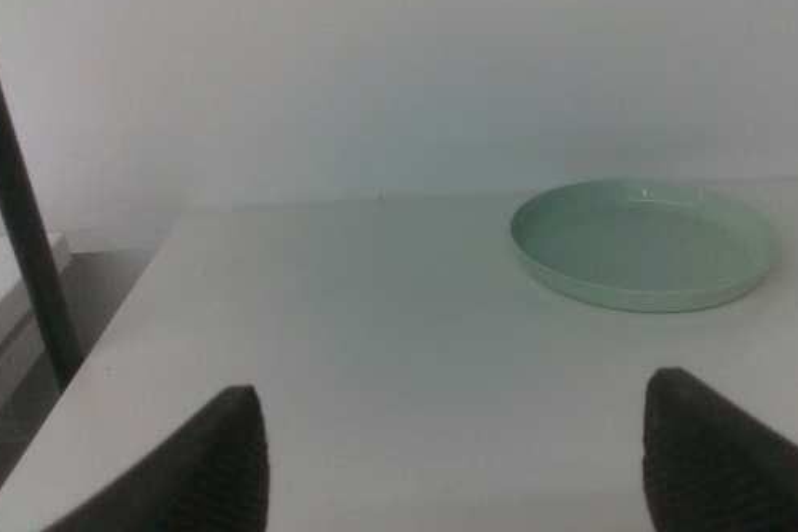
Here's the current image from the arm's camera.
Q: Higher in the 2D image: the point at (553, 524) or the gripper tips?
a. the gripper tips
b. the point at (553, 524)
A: a. the gripper tips
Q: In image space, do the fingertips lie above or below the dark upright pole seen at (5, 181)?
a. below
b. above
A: a. below
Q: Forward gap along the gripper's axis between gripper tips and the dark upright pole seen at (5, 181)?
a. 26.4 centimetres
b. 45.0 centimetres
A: a. 26.4 centimetres
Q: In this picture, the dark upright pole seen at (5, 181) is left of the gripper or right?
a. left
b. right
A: a. left
